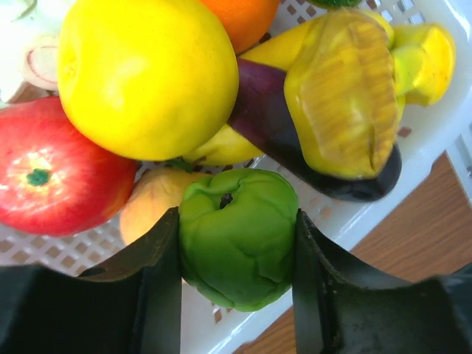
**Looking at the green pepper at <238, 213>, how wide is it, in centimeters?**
around 4.7 centimeters

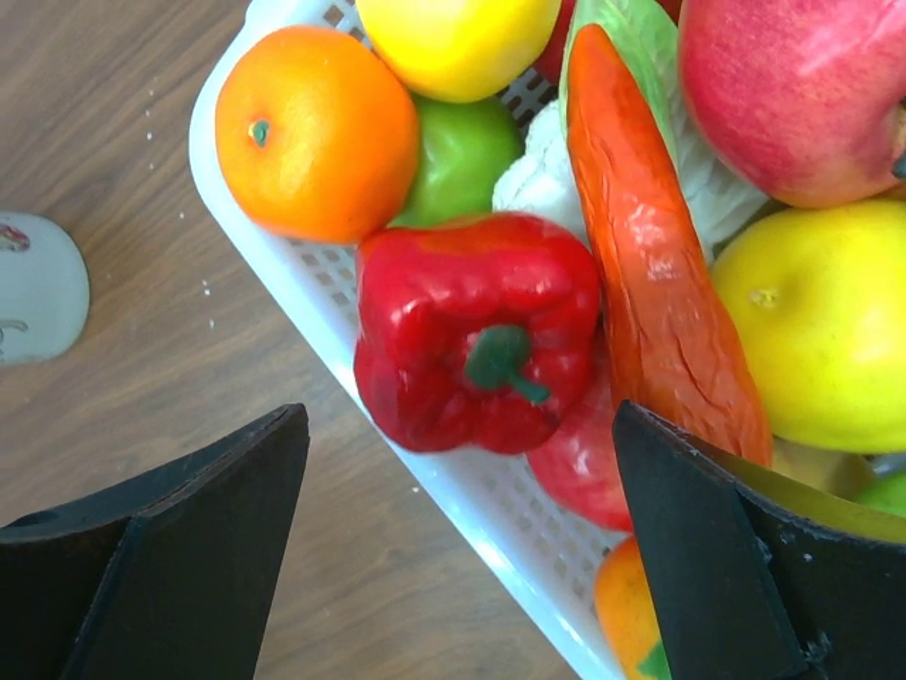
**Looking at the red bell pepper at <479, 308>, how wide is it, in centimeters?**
around 6.8 centimeters

